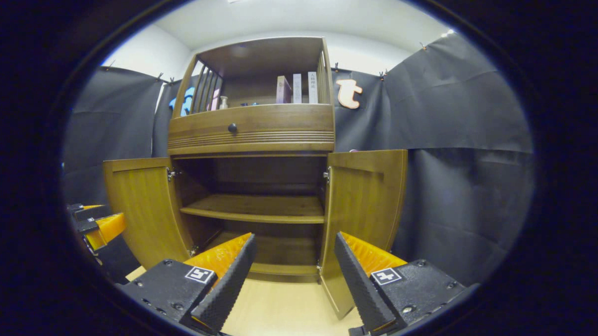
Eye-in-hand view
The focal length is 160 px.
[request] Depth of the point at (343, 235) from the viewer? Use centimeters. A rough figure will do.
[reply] 14 cm
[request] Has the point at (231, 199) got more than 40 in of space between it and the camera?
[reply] No
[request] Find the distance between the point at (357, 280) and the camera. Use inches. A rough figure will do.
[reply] 3 in
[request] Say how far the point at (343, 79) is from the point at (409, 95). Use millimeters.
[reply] 535 mm
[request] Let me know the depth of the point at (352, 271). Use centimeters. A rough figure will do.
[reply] 8 cm
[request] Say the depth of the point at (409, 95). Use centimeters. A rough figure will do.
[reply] 78 cm
